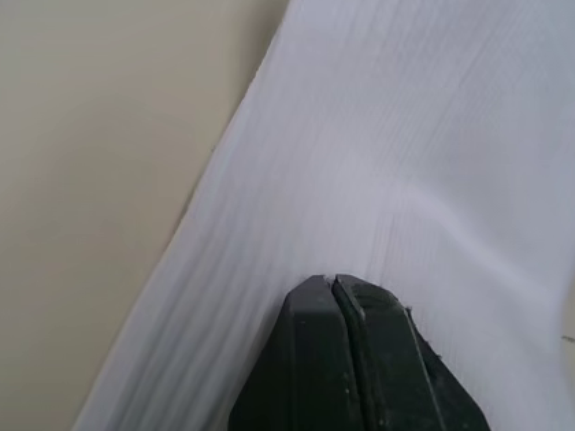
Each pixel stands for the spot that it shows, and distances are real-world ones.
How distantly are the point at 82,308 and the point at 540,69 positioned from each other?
0.351ft

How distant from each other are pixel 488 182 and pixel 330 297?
0.182 ft

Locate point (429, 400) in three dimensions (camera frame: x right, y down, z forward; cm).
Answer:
(1.6, 2.1, 6.1)

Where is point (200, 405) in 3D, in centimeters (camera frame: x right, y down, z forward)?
(-1.2, 2.7, 7.6)

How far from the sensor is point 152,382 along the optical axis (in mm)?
77

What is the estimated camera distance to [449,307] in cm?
10.0

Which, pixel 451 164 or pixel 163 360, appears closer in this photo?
pixel 163 360

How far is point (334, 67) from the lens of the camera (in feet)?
0.362

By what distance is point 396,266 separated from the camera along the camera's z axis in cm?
10.1

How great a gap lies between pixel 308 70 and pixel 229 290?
0.161 ft

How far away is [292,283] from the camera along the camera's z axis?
0.296 feet

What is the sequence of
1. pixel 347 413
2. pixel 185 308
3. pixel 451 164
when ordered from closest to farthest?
pixel 347 413
pixel 185 308
pixel 451 164

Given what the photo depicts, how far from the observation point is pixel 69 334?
0.295ft

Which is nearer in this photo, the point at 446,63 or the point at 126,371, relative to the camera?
the point at 126,371

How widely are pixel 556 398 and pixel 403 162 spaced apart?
0.053m

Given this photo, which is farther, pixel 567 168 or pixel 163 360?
pixel 567 168

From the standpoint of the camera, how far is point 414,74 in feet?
0.372

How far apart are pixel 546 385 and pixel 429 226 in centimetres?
3.6

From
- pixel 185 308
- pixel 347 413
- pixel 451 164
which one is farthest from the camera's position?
pixel 451 164

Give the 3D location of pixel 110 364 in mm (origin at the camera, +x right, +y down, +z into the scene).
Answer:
(-26, 22, 78)

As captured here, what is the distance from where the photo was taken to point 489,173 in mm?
115

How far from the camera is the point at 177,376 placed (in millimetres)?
77

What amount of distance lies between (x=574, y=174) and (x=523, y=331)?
0.134ft
